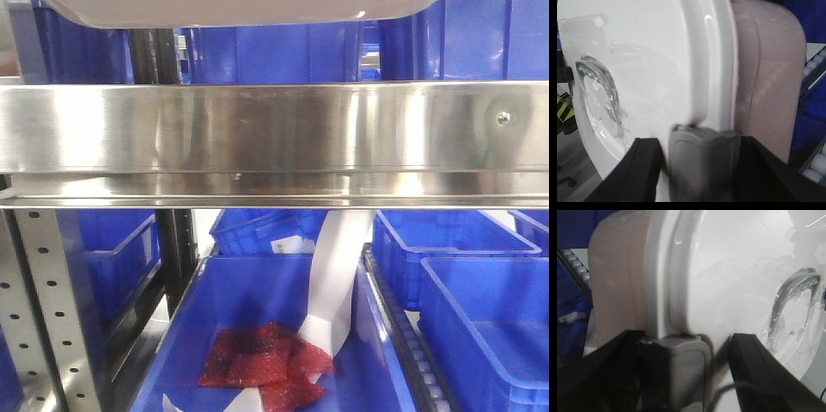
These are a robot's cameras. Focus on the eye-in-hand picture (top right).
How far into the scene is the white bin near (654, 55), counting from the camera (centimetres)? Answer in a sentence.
From the viewpoint of this photo, the white bin near (654, 55) is 11 cm away.
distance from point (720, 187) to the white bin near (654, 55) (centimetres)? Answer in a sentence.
From point (720, 187) to the white bin near (654, 55) it is 7 cm.
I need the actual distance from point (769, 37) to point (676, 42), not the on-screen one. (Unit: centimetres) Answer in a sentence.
Taking depth into account, point (769, 37) and point (676, 42) are 5 cm apart.
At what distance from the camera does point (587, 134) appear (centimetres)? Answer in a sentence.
Along the camera's viewing axis, point (587, 134) is 31 cm out.
